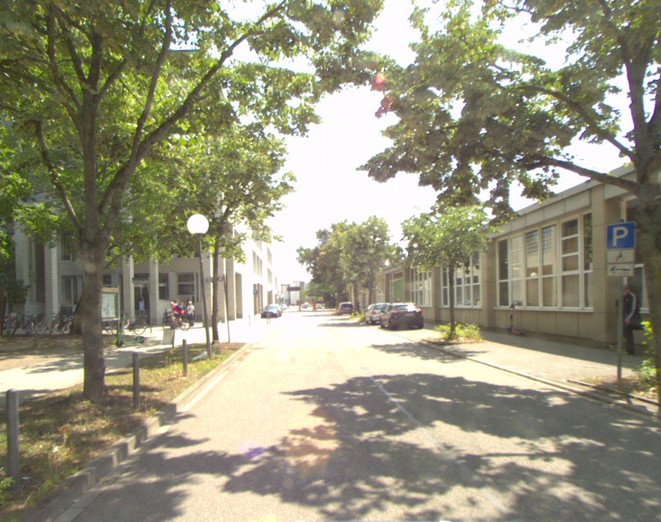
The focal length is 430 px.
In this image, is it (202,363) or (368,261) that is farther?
(368,261)

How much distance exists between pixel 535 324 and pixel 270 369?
10922 mm

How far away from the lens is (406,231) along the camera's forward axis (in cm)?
1775

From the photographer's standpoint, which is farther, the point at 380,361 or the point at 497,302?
the point at 497,302

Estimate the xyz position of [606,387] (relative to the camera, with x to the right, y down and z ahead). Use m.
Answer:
(4.78, 2.23, 7.64)

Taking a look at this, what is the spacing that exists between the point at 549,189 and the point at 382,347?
8552 millimetres

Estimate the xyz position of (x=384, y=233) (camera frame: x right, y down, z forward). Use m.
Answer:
(3.93, -1.91, 33.29)

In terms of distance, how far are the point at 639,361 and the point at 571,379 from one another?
3277 mm

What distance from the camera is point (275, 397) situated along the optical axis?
754 centimetres

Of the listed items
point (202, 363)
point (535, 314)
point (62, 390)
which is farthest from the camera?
point (535, 314)

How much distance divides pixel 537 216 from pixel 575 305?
3.39m

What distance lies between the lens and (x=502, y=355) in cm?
1241

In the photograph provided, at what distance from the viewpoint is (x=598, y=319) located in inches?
499

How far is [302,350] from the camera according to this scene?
1489 cm

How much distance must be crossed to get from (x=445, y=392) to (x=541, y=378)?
262 cm

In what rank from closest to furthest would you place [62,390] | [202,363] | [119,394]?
[119,394] → [62,390] → [202,363]

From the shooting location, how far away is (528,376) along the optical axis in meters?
9.21

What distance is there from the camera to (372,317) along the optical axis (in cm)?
2883

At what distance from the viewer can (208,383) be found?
337 inches

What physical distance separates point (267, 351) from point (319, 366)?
176 inches

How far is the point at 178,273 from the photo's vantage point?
131ft

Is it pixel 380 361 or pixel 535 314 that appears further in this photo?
pixel 535 314

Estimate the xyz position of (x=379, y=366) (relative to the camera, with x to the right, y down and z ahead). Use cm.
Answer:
(124, 273, 1087)
